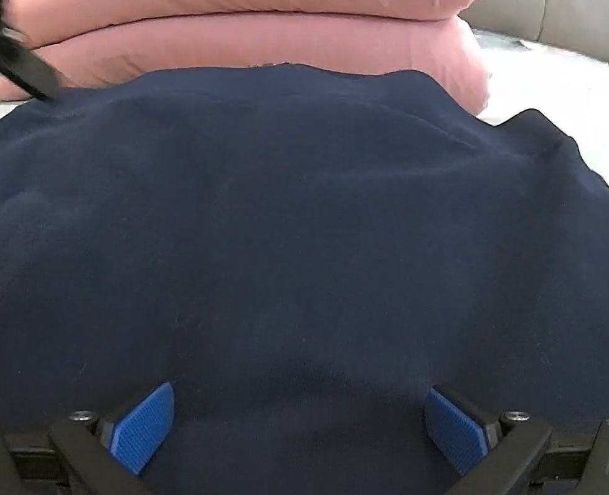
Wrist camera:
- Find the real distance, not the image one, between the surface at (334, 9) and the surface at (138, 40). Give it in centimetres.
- 22.5 centimetres
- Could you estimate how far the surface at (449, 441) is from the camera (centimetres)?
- 10.9 centimetres
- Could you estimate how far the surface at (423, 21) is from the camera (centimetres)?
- 45.5 centimetres
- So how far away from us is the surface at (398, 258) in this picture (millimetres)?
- 194 millimetres
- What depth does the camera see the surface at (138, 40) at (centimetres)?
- 48.1 centimetres
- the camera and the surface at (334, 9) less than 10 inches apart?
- No
